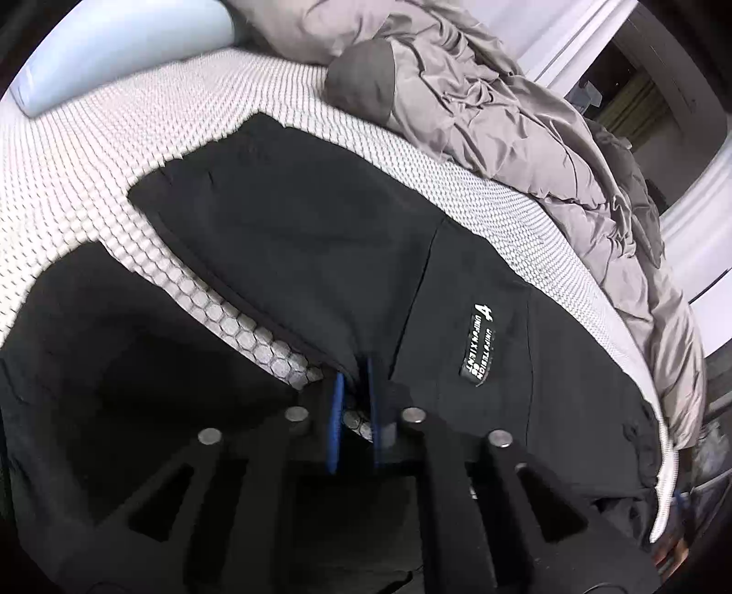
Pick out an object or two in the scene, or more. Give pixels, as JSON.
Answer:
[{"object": "light blue pillow", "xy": [123, 41]}, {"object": "rumpled grey duvet", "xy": [526, 114]}, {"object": "white-lettered label", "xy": [480, 340]}, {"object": "white honeycomb mattress", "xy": [92, 151]}]

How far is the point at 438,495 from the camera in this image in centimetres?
4.9

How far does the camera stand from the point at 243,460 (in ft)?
0.208

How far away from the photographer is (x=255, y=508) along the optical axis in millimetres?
45
